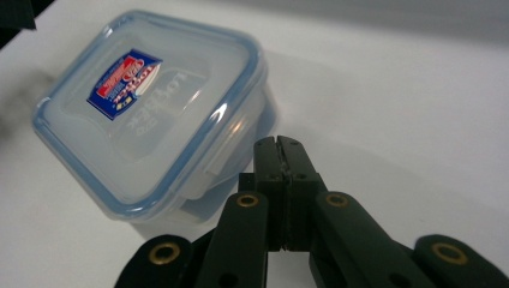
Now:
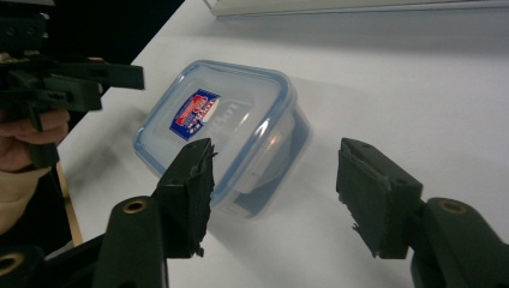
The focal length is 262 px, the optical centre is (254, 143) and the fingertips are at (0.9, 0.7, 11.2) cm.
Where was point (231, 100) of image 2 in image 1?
[177, 68]
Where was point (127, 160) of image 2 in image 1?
[22, 135]
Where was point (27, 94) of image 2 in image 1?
out of view
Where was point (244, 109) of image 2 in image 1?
[196, 82]
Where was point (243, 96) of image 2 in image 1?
[195, 64]
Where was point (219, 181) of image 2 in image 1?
[157, 183]
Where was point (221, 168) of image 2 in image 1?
[160, 164]
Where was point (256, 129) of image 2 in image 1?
[213, 110]
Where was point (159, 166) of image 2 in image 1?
[66, 152]
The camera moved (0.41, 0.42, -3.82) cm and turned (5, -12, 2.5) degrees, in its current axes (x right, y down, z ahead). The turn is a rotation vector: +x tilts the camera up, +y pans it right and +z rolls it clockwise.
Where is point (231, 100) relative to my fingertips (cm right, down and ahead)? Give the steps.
Same point in image 1: (177, 68)
Lens distortion: small
Corrected for the turn = (177, 68) rotated by (-5, 12, -2.5) degrees = (232, 97)
Parallax in y = 97 − 100 = -3 px, too small to triangulate
Depth ≈ 16.5 cm
Right of the camera = (x − centre x) × depth / focal length = (231 − 254) × 16.5 / 262 = -1.4 cm
Down from the camera = (y − centre y) × depth / focal length = (100 − 143) × 16.5 / 262 = -2.7 cm
Offset = (right, down, depth) − fingertips = (-1.4, -2.7, 16.5) − (0.9, 0.7, 11.2) = (-2.3, -3.4, 5.3) cm
Is that point where the fingertips would close? no
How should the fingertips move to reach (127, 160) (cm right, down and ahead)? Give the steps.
Same point in image 1: (22, 135)
Lens distortion: too large to triangulate
Depth ≈ 30.4 cm
Right of the camera = (x − centre x) × depth / focal length = (127 − 254) × 30.4 / 262 = -14.7 cm
Down from the camera = (y − centre y) × depth / focal length = (160 − 143) × 30.4 / 262 = 2.0 cm
Offset = (right, down, depth) − fingertips = (-14.7, 2.0, 30.4) − (0.9, 0.7, 11.2) = (-15.6, 1.3, 19.2) cm
Is that point where the fingertips would close? no
